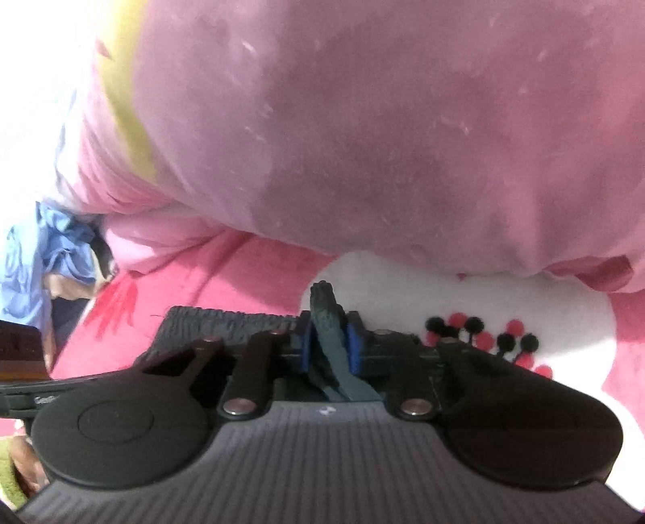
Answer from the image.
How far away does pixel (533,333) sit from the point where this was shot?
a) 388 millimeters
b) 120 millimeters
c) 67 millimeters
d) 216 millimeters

b

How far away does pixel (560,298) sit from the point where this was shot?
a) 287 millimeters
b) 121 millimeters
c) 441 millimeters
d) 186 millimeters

b

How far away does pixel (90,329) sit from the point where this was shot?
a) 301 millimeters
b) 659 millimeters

a

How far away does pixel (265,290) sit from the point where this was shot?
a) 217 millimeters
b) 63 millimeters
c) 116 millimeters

a

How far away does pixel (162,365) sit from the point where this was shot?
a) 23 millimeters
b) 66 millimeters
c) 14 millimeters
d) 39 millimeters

b

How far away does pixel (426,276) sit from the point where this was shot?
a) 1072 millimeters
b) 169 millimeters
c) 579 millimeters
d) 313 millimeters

b

